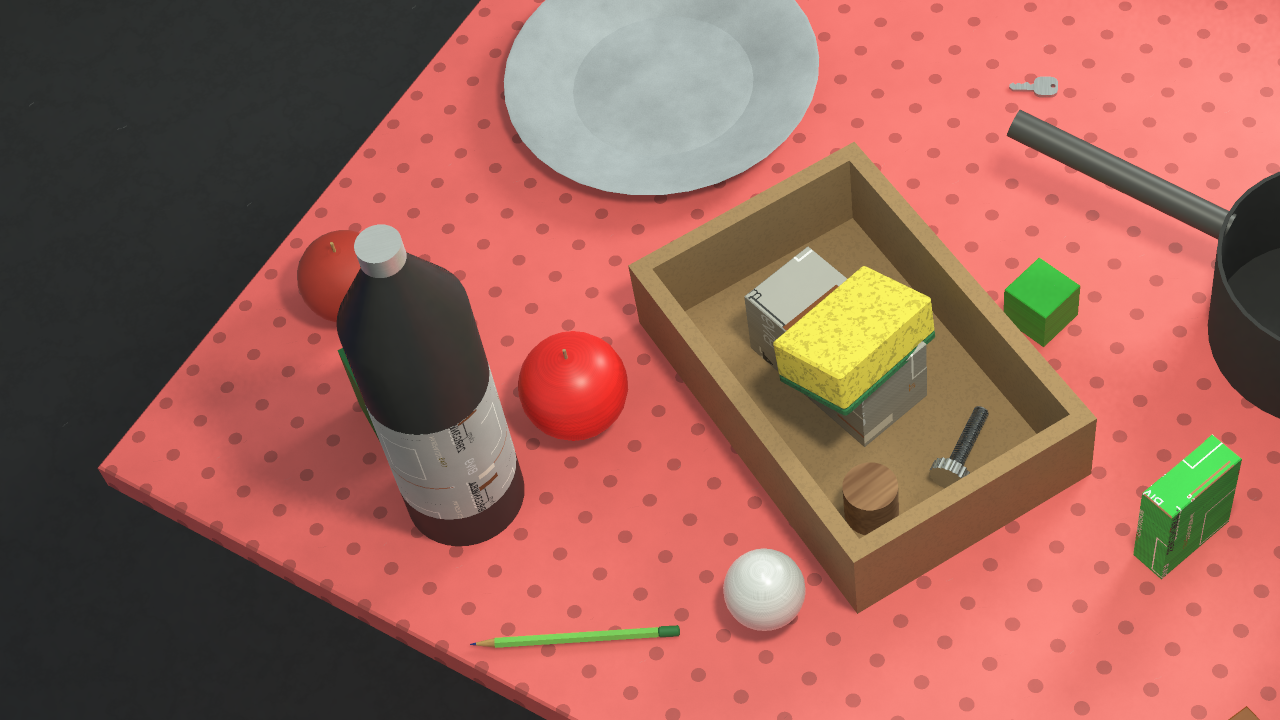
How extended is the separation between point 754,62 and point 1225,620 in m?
0.609

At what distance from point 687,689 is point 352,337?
34.2 cm

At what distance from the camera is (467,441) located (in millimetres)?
1529

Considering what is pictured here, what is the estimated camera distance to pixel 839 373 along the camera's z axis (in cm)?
154.6

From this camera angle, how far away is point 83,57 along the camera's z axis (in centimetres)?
298.7

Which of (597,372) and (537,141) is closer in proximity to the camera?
(597,372)

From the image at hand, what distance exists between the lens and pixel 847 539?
151.7 centimetres

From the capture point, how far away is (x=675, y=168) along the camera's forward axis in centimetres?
179.2

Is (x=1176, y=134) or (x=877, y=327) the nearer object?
(x=877, y=327)

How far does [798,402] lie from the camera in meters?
1.667

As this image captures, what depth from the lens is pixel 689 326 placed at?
1.628m

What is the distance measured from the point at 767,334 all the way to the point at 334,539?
0.351 m

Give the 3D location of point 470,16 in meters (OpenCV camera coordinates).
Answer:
(-0.145, -0.293, 1.921)

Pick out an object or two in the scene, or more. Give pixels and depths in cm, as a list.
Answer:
- bottle [429, 392]: 146.7 cm
- ball [764, 589]: 152.7 cm

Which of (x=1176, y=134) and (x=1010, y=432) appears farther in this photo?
(x=1176, y=134)

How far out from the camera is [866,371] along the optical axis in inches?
61.56

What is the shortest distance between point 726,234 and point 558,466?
213 millimetres

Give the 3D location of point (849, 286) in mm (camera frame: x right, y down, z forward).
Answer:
(150, -53, 1609)
